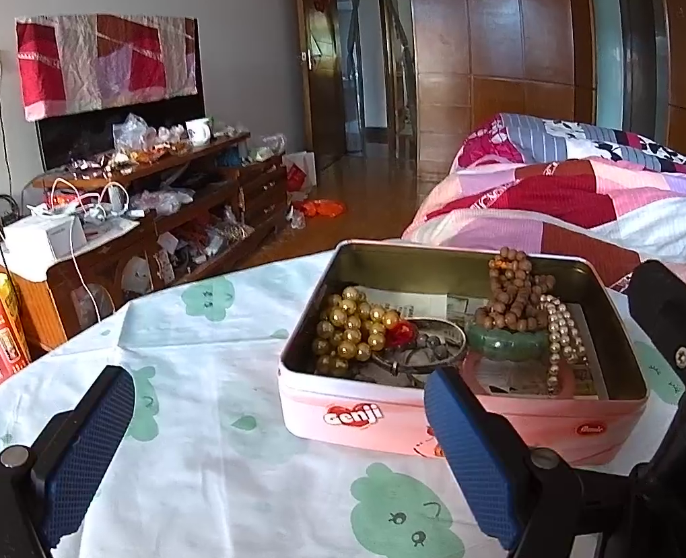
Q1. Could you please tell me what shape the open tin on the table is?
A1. Rectangular with rounded corners

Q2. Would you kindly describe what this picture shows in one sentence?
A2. A gripper with blue-padded jaws is positioned at a table where an open pink tin holds beaded jewellery and bangles, with a bed and a cluttered wooden cabinet in the background.

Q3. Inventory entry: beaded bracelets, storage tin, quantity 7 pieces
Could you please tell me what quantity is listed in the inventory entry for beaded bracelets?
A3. 7 pieces

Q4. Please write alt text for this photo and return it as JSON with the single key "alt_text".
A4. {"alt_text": "An open pink tin of beads and bangles on a patterned tablecloth in a bedroom, with gripper jaws in the foreground."}

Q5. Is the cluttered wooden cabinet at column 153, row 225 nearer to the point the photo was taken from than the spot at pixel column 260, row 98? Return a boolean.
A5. true

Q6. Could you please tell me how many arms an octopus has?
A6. An octopus has eight arms.

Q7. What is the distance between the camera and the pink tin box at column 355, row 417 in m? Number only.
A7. 0.19

